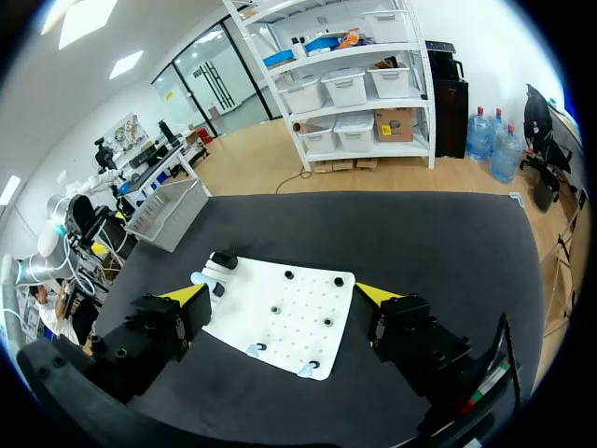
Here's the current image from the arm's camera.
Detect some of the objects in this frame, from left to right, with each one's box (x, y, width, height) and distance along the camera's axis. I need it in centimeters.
1. gray plastic basket: [126, 179, 82, 73]; 66.5 cm
2. white perforated board: [201, 257, 154, 123]; 25.4 cm
3. blue tray: [263, 49, 32, 18]; 111.3 cm
4. white storage bin: [279, 76, 46, 38]; 123.8 cm
5. white metal shelf: [289, 87, 139, 35]; 96.9 cm
6. white storage bin: [298, 116, 41, 38]; 155.3 cm
7. white metal shelf: [306, 132, 123, 30]; 126.7 cm
8. cardboard box: [313, 161, 20, 13]; 176.1 cm
9. white storage bin: [321, 67, 46, 40]; 106.5 cm
10. cardboard box: [333, 159, 21, 12]; 165.3 cm
11. white storage bin: [334, 111, 40, 41]; 134.3 cm
12. cardboard box: [356, 158, 22, 11]; 152.2 cm
13. white storage bin: [368, 63, 42, 35]; 96.9 cm
14. cardboard box: [374, 108, 39, 34]; 127.1 cm

